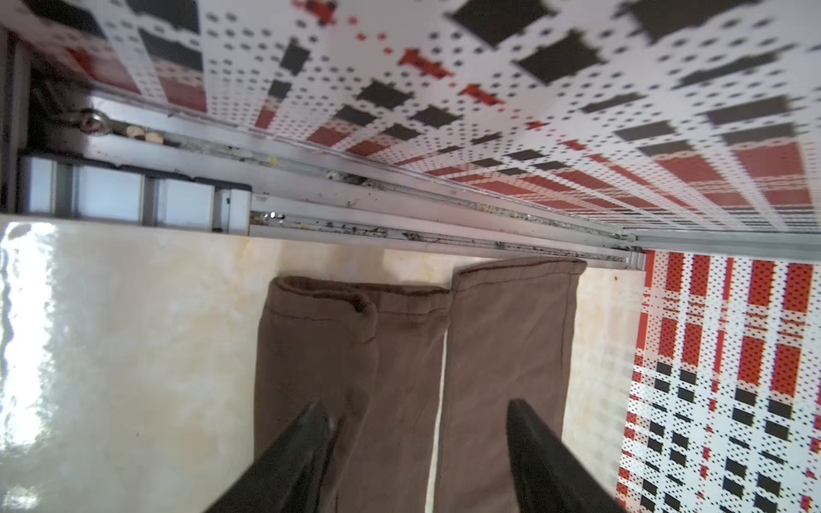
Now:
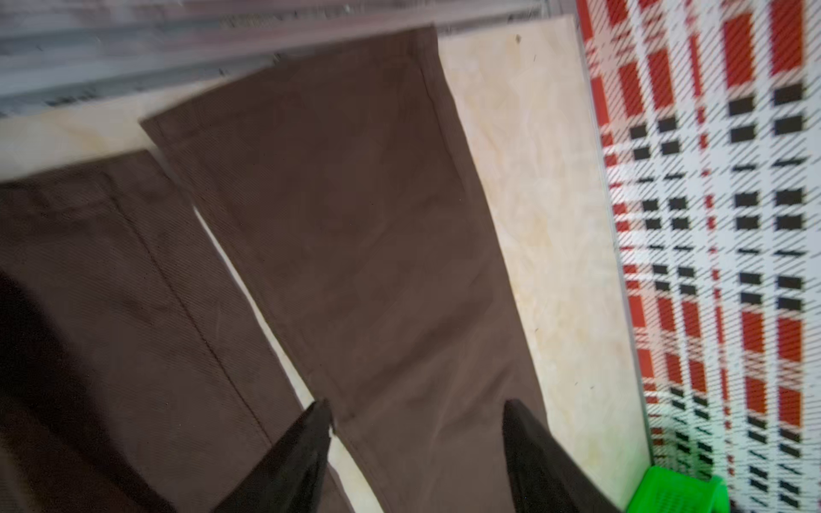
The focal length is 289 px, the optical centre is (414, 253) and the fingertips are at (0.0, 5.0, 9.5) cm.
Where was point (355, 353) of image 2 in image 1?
[467, 466]
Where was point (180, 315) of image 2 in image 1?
[414, 395]
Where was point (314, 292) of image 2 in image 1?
[469, 409]
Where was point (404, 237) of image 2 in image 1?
[522, 389]
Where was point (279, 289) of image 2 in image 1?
[456, 399]
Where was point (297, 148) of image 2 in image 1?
[501, 311]
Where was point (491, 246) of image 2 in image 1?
[560, 416]
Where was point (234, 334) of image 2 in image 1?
[425, 421]
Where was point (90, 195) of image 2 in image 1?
[421, 308]
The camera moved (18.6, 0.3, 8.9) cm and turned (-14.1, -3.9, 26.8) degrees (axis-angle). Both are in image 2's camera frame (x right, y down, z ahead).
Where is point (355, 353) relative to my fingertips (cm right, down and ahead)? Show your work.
Same point in image 1: (467, 466)
Lens distortion: small
With the camera's turn undone = (467, 466) rotated by (14.1, 3.9, -26.8) degrees = (546, 333)
Shift in x = 546 - 355 = 191 px
Pixels from centre = 546 - 414 = 132 px
Depth = (focal length × move right - pixels from centre × move ahead) / shift = (289 × 18.6 - 132 × 8.9) / 191 = (5375.4 - 1174.8) / 191 = 4200.6 / 191 = 22.0 cm
Right of the camera ≈ -4.5 cm
Down from the camera ≈ 7.2 cm
From the fingertips = (right, down, depth) - fingertips = (-4.5, 7.2, 22.0) - (0.0, 5.0, 9.5) = (-4.5, 2.2, 12.5) cm
Between the fingers? no
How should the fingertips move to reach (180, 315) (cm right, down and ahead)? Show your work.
Same point in image 1: (414, 395)
Lens distortion: small
With the camera's turn undone = (414, 395) rotated by (14.1, 3.9, -26.8) degrees = (476, 300)
Shift in x = 476 - 180 = 296 px
Pixels from centre = 476 - 414 = 62 px
Depth = (focal length × move right - pixels from centre × move ahead) / shift = (289 × 18.6 - 62 × 8.9) / 296 = (5375.4 - 551.8) / 296 = 4823.6 / 296 = 16.3 cm
Right of the camera ≈ -13.3 cm
Down from the camera ≈ 3.3 cm
From the fingertips = (right, down, depth) - fingertips = (-13.3, 3.3, 16.3) - (0.0, 5.0, 9.5) = (-13.3, -1.7, 6.8) cm
Between the fingers? no
